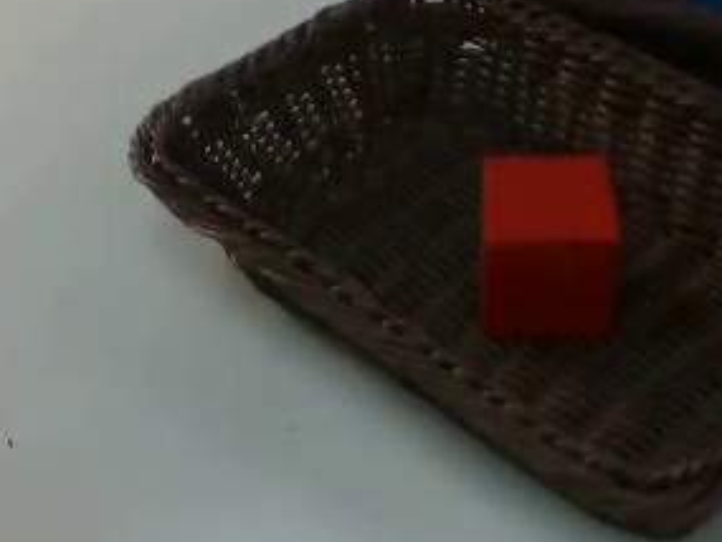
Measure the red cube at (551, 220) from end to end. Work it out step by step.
Real size: about 6.9 cm
Edges: (551, 155), (551, 338)
Size in the image = 338 - 155 = 183 px
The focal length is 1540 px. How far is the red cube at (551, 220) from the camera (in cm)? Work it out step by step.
Depth = focal length * real size / size in the image = 1540 * 6.9 / 183 = 58.1 cm
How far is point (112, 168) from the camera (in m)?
0.706
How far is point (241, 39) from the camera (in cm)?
77.6
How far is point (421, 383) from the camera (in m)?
0.528
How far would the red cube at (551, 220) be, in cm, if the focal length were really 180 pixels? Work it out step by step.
Depth = focal length * real size / size in the image = 180 * 6.9 / 183 = 6.8 cm
